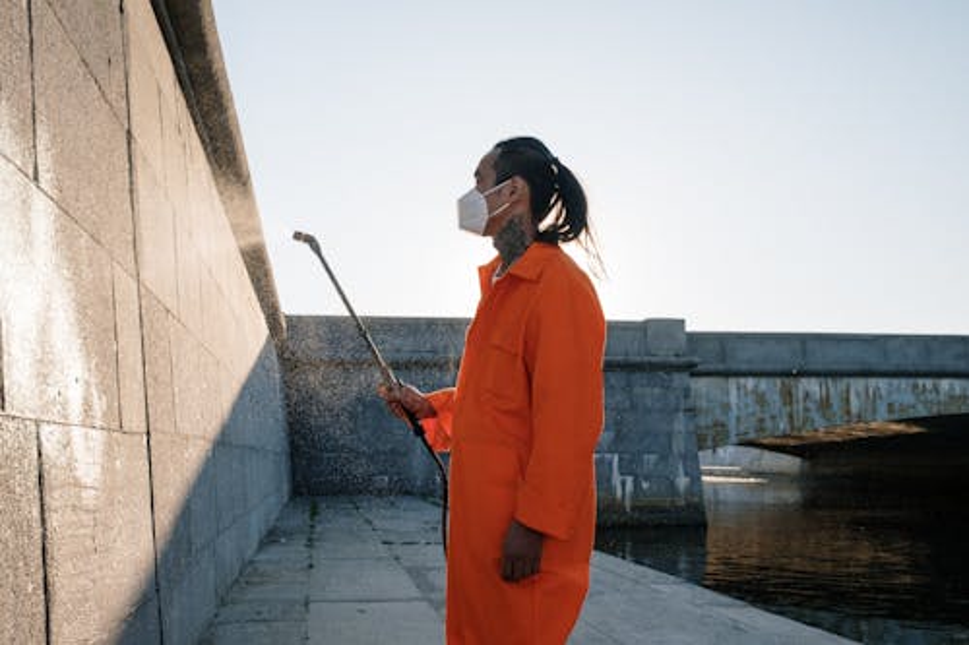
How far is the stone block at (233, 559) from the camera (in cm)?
453.5
